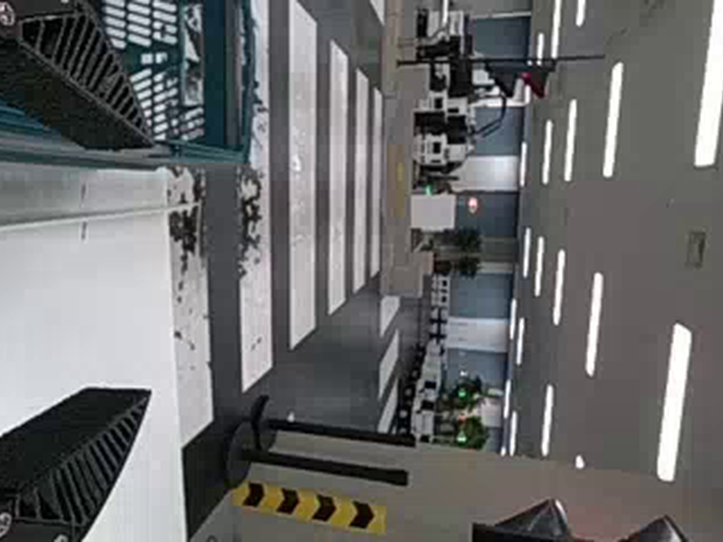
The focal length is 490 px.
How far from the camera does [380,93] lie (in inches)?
236.81

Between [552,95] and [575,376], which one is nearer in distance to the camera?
[575,376]

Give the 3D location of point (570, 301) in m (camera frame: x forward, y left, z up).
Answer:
(7.498, -3.075, -0.452)

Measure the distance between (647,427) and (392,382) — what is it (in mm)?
4409

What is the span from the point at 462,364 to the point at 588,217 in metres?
8.154

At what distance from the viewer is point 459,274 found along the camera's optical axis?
14163 mm

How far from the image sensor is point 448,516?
240.5 cm

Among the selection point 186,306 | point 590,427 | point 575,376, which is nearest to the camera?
point 186,306

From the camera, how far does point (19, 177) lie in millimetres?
377

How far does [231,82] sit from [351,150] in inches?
172.58

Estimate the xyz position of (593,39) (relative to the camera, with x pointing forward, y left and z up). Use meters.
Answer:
(6.802, -3.106, 3.129)

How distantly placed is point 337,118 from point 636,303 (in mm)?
3261

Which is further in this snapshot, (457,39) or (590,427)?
(457,39)

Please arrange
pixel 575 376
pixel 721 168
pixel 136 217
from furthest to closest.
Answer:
1. pixel 575 376
2. pixel 721 168
3. pixel 136 217

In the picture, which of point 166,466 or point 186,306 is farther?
point 186,306

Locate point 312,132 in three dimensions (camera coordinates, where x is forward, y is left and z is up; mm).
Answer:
(3475, 351, 993)

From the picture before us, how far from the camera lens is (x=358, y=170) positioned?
501.4 centimetres

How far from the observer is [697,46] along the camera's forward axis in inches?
150.67

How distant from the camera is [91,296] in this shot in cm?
45.9

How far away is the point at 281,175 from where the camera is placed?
2936 mm

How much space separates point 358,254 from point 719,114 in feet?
10.296

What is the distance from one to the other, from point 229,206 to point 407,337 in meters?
8.315

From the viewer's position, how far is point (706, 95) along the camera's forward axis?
3.560 m
